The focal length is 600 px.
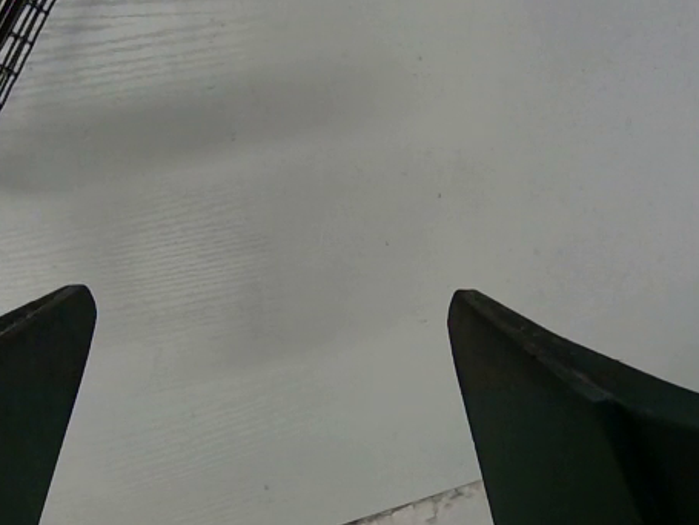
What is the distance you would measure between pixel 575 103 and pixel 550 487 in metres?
0.30

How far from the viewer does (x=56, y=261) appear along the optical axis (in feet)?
0.89

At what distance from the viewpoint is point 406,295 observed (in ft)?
1.13

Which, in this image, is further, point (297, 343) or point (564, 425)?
point (297, 343)

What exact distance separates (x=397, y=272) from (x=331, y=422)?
95 mm

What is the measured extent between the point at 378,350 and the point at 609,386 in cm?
26.2

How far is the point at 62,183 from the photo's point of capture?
0.859 feet

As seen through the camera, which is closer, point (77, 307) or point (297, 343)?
point (77, 307)

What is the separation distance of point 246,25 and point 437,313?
19.0cm

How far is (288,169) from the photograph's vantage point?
29.9 cm

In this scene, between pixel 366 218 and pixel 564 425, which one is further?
pixel 366 218

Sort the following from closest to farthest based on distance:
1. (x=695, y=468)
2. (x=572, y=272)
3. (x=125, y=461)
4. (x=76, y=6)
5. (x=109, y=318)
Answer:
1. (x=695, y=468)
2. (x=76, y=6)
3. (x=109, y=318)
4. (x=125, y=461)
5. (x=572, y=272)

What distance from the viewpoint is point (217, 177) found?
28.7 centimetres

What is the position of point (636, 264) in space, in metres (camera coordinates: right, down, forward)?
(0.183, 0.001, 0.400)

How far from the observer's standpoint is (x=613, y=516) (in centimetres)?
7.9

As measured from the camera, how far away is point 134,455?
311 millimetres

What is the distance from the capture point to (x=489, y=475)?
0.413 ft

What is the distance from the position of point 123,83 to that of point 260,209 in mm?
88

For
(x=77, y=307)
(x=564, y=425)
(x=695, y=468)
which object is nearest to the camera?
(x=695, y=468)

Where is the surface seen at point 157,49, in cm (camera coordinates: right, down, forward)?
(-8.7, -9.7, 26.1)

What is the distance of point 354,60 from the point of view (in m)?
0.30

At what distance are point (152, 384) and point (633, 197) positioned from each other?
1.002ft

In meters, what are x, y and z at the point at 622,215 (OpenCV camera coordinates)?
(0.168, -0.029, 0.385)
